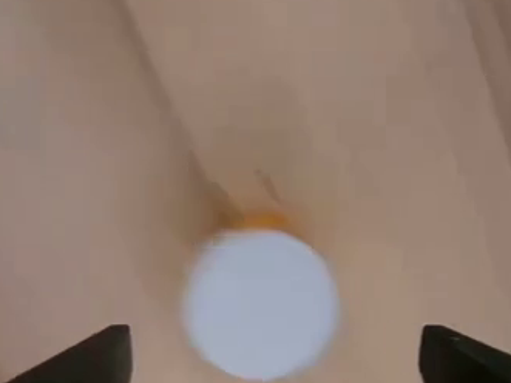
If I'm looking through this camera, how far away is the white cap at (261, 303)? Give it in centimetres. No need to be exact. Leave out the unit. 14
